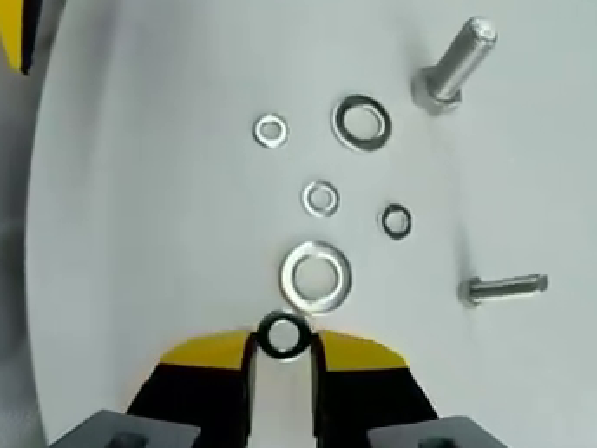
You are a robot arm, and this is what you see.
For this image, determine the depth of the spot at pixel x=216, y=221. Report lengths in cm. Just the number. 18.0
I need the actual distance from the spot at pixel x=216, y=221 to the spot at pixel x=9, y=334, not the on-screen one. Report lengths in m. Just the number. 0.169
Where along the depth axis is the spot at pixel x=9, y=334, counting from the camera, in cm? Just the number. 18.3
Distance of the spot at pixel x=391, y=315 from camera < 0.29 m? Yes
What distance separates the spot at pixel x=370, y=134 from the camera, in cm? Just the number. 19.9
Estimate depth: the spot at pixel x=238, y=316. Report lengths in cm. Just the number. 17.2
